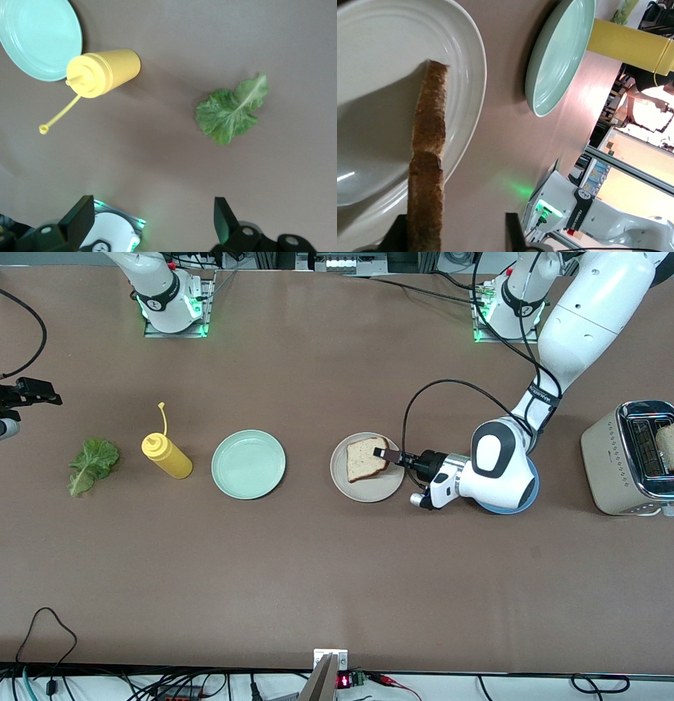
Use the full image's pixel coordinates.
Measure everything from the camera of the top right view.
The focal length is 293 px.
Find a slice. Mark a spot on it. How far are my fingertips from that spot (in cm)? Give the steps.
Where the fingertips would meet: pixel (459, 228), depth ~ 16.4 cm
Slice: pixel (426, 182), depth ~ 15.4 cm
Ahead = object depth - fingertip depth = 15.4 - 16.4 = -1.0 cm
Right of the fingertips ~ -1.7 cm
Down from the fingertips ~ -2.8 cm
Distance = sqrt(ahead**2 + right**2 + down**2) = sqrt((-1.0)**2 + (-1.7)**2 + (-2.8)**2) = 3.4 cm
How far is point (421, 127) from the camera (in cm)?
17.9
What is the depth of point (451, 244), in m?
0.461
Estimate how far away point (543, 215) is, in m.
0.847
